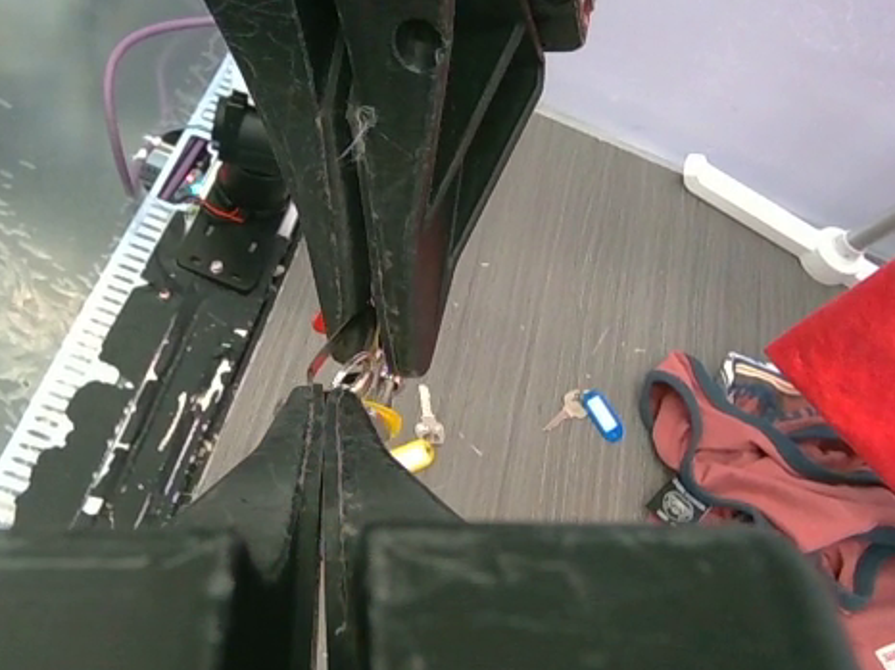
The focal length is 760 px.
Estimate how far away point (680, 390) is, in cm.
64.1
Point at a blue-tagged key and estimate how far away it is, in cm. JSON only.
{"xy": [600, 411], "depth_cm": 66.1}
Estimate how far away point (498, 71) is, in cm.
15.6
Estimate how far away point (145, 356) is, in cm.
59.2
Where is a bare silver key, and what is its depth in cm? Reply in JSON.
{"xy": [429, 427], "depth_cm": 62.1}
